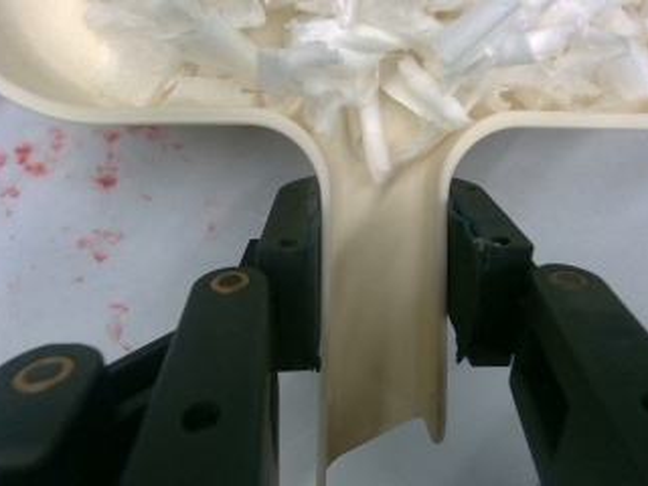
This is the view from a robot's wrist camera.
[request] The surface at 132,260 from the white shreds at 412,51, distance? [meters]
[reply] 0.091 meters or so.
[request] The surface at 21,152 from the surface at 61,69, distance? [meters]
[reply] 0.038 meters or so.
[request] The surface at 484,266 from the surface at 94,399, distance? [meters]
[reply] 0.055 meters or so.
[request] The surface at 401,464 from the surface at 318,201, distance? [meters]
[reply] 0.100 meters or so.
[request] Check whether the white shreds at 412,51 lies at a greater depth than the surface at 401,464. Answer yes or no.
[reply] no
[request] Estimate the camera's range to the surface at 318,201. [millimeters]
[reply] The depth is 82 millimeters.
